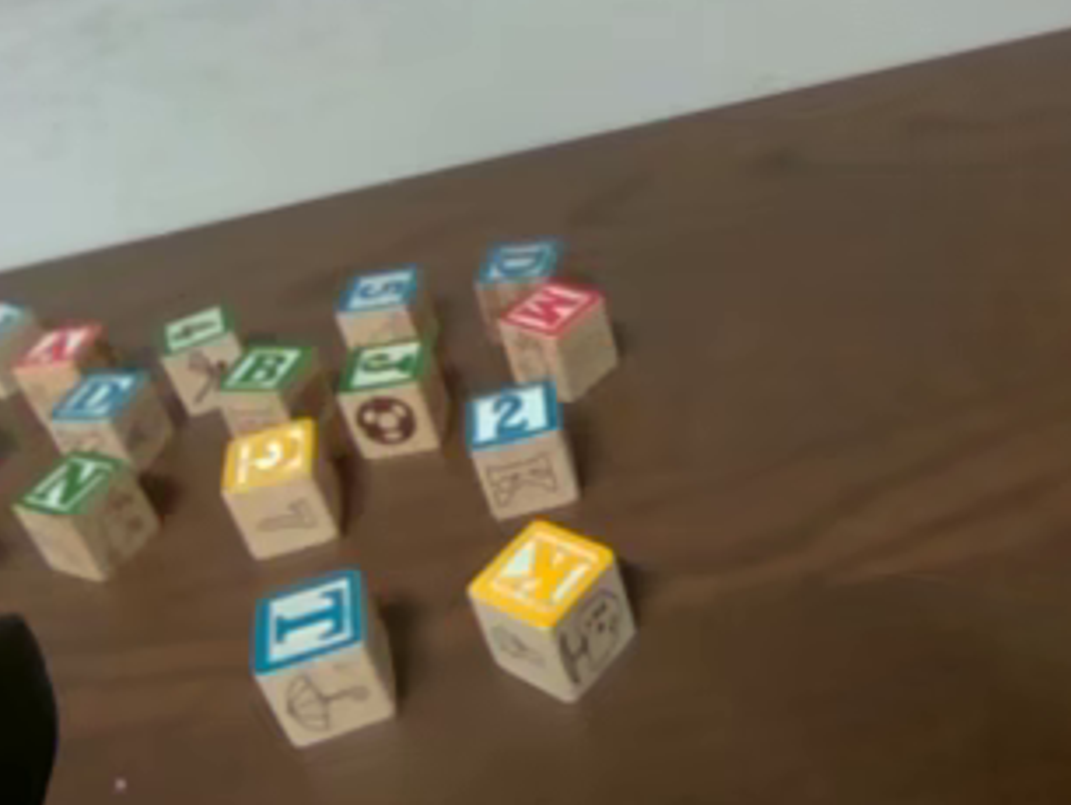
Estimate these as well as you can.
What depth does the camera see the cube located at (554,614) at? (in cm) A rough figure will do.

29

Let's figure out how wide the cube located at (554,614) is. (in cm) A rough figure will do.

4

